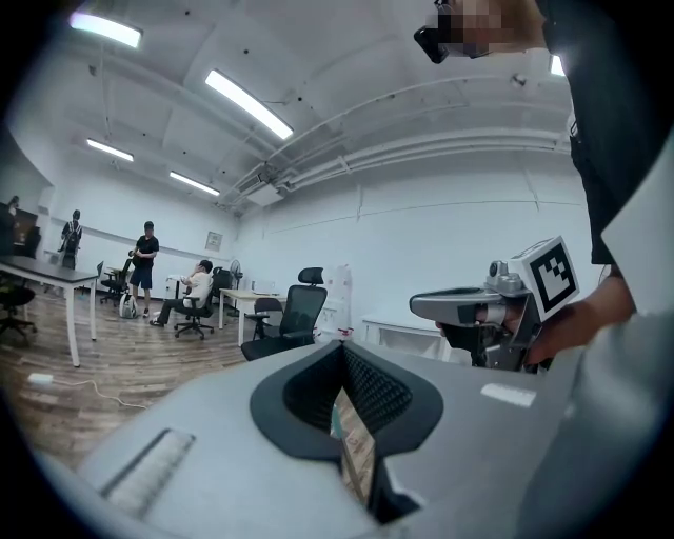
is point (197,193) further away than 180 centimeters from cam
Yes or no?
yes
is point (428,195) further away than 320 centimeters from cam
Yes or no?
no
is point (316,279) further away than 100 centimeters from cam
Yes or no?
yes
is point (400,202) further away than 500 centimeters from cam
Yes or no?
no
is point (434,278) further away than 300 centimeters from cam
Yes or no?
no
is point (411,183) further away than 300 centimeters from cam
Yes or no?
no
